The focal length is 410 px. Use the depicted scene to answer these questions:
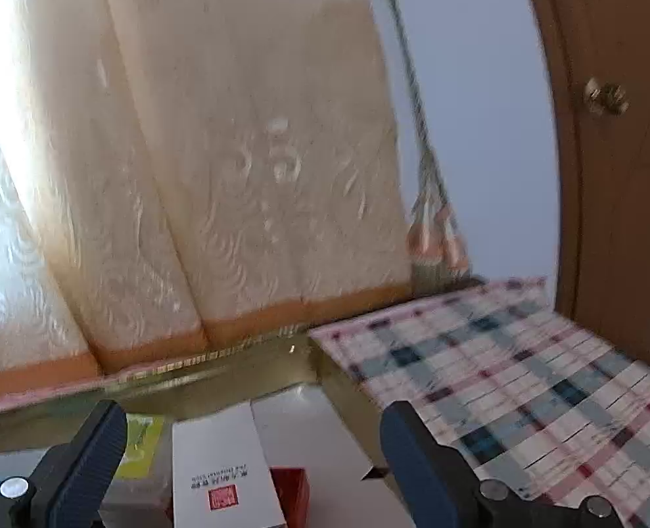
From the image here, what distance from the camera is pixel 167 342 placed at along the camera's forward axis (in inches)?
13.01

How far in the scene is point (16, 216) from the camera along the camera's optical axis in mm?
247

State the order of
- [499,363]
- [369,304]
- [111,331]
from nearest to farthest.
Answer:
[499,363] → [111,331] → [369,304]

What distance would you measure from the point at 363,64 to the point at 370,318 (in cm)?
22.3

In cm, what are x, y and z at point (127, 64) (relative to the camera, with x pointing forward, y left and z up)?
(24.8, 13.9, 15.3)

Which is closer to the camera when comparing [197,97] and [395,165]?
[197,97]

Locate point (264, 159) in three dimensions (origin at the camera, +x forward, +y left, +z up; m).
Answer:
(0.307, 0.045, 0.082)

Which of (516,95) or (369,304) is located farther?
(516,95)

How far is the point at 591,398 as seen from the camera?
0.222 metres

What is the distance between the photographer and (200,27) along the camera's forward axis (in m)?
0.254

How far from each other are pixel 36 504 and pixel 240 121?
28.4cm

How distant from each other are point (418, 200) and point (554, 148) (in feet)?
0.919

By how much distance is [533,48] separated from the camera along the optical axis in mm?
464

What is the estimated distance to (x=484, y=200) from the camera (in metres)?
0.479

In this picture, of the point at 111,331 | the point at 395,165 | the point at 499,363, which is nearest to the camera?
the point at 499,363

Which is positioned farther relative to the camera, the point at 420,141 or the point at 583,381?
the point at 420,141

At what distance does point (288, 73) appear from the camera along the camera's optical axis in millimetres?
292

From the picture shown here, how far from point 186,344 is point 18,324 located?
0.156m

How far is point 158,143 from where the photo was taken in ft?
0.906

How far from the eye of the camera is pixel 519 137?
48.4cm

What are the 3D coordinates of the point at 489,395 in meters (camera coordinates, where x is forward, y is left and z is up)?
(0.247, -0.114, -0.085)

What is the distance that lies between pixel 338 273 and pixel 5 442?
312mm

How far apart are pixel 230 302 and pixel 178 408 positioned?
0.396ft
